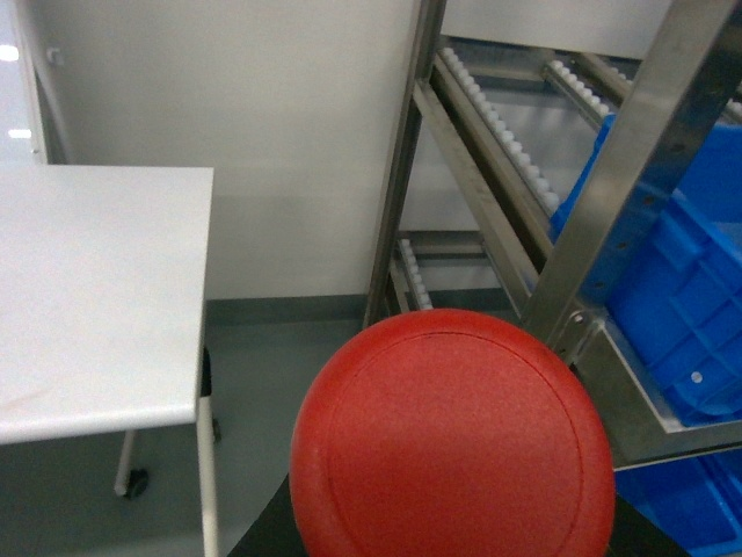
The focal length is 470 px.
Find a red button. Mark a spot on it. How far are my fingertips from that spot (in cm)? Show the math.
Where the fingertips would meet: at (422, 395), depth ≈ 10.0 cm
Red button: at (452, 434), depth ≈ 7.0 cm
Ahead = object depth - fingertip depth = 7.0 - 10.0 = -3.0 cm
Right of the fingertips ≈ 0.2 cm
Down from the fingertips ≈ -0.1 cm
Distance = √(ahead² + right² + down²) = √((-3.0)² + 0.2² + (-0.1)²) = 3.0 cm
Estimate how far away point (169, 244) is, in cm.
62.5
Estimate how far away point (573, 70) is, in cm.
115.3
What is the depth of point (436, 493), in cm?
6.8
